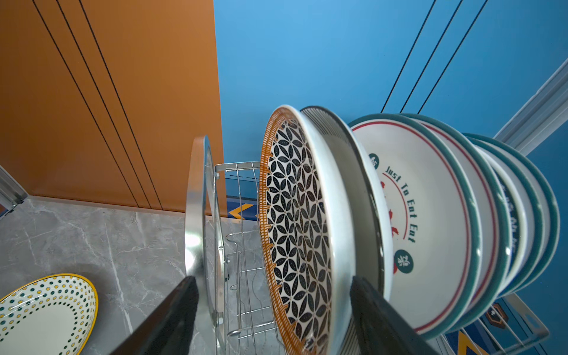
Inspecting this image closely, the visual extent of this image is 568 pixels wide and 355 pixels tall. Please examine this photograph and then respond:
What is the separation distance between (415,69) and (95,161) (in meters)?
0.738

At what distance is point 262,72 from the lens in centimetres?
35.7

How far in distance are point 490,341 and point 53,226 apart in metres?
1.067

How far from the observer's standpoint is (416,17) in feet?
0.983

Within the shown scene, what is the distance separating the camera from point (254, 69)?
0.356 m

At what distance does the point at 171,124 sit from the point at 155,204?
0.294 metres

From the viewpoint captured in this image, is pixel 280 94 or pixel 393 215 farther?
pixel 280 94

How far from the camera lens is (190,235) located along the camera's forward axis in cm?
12.9

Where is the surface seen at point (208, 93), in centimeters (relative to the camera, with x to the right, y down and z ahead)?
(-13.6, -14.5, 38.8)

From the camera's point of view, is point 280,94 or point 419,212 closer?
point 419,212

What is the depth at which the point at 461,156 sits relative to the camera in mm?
149

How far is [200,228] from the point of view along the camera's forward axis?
0.131m

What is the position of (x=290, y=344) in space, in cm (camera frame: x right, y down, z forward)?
(1.2, 14.6, 18.2)

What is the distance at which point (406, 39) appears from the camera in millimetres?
317

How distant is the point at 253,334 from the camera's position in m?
0.420

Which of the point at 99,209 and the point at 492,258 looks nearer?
the point at 492,258

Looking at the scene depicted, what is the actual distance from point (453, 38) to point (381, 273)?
39.9 centimetres
